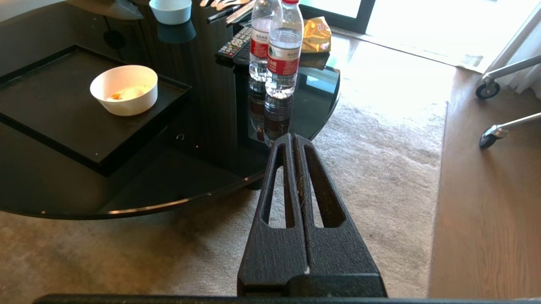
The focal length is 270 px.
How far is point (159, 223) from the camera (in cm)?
84.4
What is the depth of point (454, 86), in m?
1.473
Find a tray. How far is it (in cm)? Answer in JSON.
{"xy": [51, 109], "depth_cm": 52.5}
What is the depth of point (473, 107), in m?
1.362
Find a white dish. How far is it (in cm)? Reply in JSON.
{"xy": [124, 77], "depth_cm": 55.0}
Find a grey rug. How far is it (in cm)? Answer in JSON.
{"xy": [170, 252], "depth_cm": 78.8}
